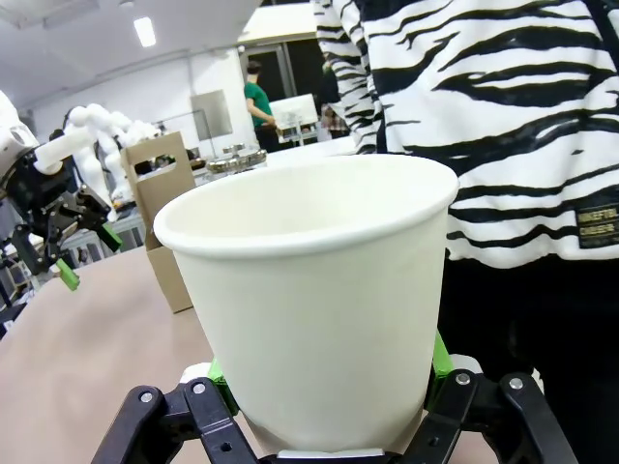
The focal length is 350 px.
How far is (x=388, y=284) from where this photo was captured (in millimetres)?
69

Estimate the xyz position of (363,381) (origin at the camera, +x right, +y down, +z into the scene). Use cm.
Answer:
(1.3, 3.4, 7.8)

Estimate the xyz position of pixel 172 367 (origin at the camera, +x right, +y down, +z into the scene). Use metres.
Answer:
(-0.142, 0.134, 0.330)

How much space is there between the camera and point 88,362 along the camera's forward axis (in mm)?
357

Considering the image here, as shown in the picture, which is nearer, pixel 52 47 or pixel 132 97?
pixel 52 47

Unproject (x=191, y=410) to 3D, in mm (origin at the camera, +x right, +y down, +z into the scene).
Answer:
(-34, 49, 89)

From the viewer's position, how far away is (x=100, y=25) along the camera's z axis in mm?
2736

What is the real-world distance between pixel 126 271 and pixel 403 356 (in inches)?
26.74

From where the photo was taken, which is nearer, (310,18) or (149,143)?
(149,143)

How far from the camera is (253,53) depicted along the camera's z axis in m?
5.764

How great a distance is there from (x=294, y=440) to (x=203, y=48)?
21.387 ft

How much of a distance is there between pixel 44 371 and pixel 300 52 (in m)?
6.772

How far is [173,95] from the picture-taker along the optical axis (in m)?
5.490

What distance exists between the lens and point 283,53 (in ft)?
19.444

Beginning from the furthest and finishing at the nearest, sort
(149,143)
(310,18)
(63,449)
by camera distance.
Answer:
1. (310,18)
2. (149,143)
3. (63,449)

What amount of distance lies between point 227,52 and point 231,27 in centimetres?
117.4

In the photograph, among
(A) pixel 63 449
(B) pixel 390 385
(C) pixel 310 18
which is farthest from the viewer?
(C) pixel 310 18

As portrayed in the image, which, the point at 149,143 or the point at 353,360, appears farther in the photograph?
the point at 149,143

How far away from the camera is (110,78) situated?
197.33 inches

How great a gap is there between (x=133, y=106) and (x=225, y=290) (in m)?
6.471

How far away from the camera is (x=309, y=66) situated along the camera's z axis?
20.161 ft

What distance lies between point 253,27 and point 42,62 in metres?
3.767

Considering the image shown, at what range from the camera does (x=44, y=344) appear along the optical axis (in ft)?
1.346
